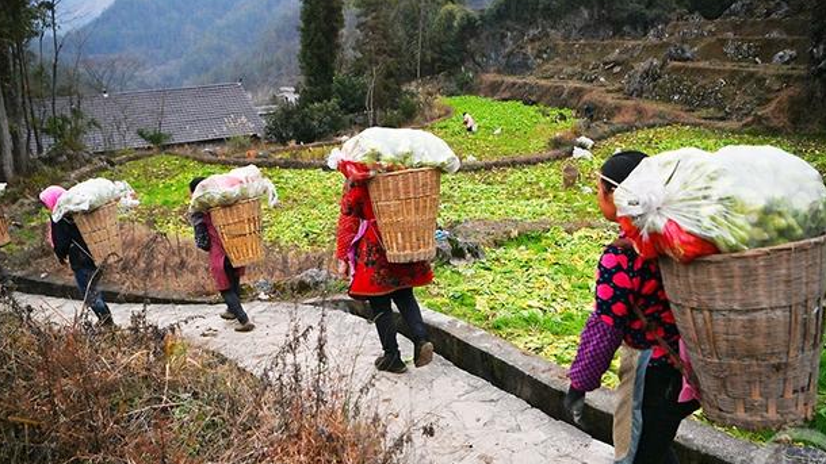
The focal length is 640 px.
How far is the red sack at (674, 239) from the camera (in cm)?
208.8
